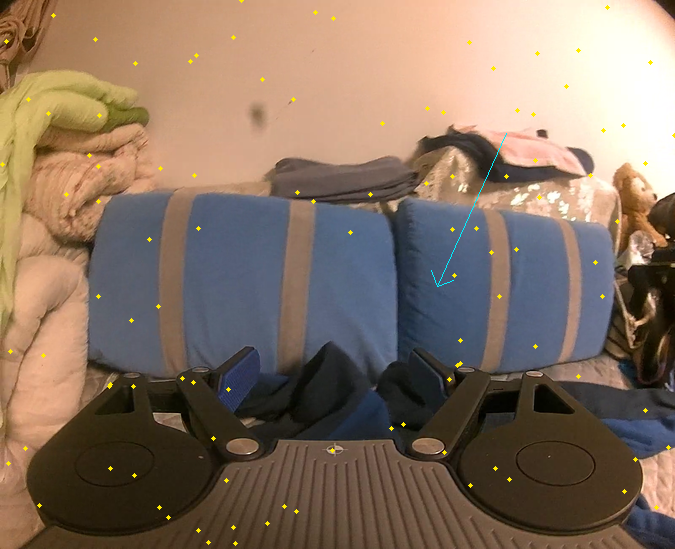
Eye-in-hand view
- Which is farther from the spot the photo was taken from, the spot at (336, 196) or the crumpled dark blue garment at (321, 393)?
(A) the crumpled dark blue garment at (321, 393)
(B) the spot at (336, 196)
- (B)
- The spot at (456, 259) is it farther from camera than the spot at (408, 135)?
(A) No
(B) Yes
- (A)
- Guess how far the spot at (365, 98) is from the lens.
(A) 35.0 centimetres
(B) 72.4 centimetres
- (B)
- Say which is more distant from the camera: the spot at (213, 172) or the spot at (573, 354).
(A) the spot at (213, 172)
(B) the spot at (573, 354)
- (A)
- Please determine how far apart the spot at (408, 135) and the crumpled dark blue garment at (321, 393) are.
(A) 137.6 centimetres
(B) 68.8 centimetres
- (B)
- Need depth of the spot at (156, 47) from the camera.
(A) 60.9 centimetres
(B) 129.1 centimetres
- (A)
